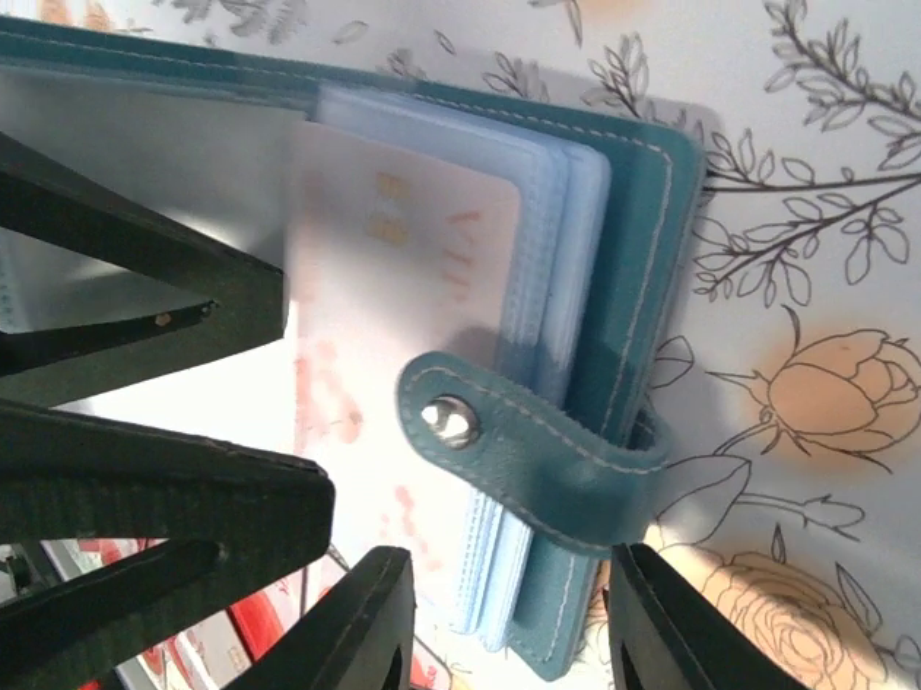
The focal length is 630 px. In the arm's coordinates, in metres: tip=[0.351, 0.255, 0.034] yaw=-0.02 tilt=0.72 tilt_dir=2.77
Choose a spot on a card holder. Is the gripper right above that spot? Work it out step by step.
Card holder: pixel (574, 451)
Spot straight below the gripper: (544, 561)
Error right in the image ~ 0.008 m
Error up in the image ~ 0.020 m
Image right, in the arm's axes = (cos(yaw), sin(yaw)) = (cos(-0.02), sin(-0.02)) = (1.000, -0.020)
Image up, in the arm's axes = (-sin(yaw), cos(yaw)) = (0.020, 1.000)
Move = error right * image right + error up * image up = 0.008 * (1.000, -0.020) + 0.020 * (0.020, 1.000) = (0.008, 0.020) m
New position = tip + move = (0.351, 0.255) + (0.008, 0.020) = (0.359, 0.275) m
Distance to move = sqrt(0.008**2 + 0.020**2) = 0.022 m
Lined up (within 0.02 m)? 0.022 >= 0.02, so no
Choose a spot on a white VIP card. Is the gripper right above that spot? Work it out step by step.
White VIP card: pixel (402, 229)
Spot straight below the gripper: (544, 561)
Error right in the image ~ -0.028 m
Error up in the image ~ 0.051 m
Image right, in the arm's axes = (cos(yaw), sin(yaw)) = (cos(-0.02), sin(-0.02)) = (1.000, -0.020)
Image up, in the arm's axes = (-sin(yaw), cos(yaw)) = (0.020, 1.000)
Move = error right * image right + error up * image up = -0.028 * (1.000, -0.020) + 0.051 * (0.020, 1.000) = (-0.027, 0.052) m
New position = tip + move = (0.351, 0.255) + (-0.027, 0.052) = (0.324, 0.307) m
Distance to move = sqrt((-0.027)**2 + 0.052**2) = 0.059 m
Lined up (within 0.02 m)? 0.059 >= 0.02, so no
